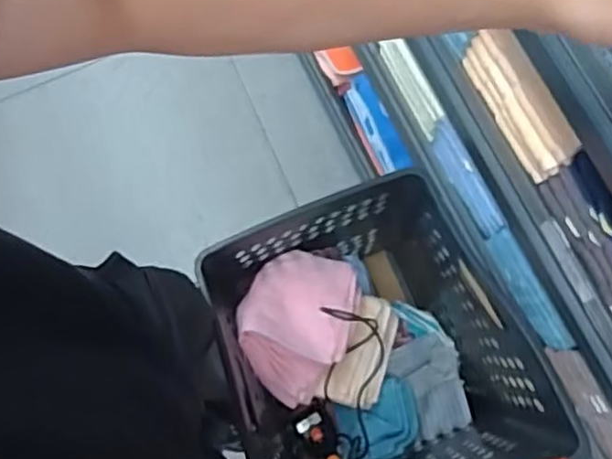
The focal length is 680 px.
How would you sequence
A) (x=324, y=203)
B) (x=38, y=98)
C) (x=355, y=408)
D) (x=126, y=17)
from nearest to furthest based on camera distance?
1. (x=126, y=17)
2. (x=324, y=203)
3. (x=355, y=408)
4. (x=38, y=98)

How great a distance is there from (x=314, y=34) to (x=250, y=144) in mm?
1404

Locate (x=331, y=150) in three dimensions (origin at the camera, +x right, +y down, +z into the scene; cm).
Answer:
(6.2, -19.1, 164.0)

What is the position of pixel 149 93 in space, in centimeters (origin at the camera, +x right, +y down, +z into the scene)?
(-41.4, -36.0, 180.3)

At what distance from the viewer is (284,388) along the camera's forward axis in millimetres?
1164

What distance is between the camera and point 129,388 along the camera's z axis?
1.495ft

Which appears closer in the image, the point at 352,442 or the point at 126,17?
the point at 126,17

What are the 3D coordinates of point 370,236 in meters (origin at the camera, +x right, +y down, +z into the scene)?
(0.133, 0.014, 1.412)

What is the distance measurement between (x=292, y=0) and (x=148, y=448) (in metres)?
0.298

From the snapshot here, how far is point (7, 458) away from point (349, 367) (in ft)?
2.952

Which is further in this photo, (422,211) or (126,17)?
(422,211)

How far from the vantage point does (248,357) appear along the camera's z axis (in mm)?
1116

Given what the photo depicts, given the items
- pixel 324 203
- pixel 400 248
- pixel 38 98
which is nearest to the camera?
pixel 324 203

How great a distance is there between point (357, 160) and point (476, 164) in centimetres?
59.7

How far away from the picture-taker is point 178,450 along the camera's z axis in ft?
1.712

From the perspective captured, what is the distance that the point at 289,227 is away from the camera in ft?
3.616

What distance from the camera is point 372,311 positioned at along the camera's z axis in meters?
1.195

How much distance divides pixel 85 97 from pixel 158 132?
0.210 metres

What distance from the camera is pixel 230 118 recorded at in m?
1.787

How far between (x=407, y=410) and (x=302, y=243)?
34.6cm

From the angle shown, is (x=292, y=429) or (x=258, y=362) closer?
(x=258, y=362)

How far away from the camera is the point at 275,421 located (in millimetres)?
1222

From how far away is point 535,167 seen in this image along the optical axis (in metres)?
0.811
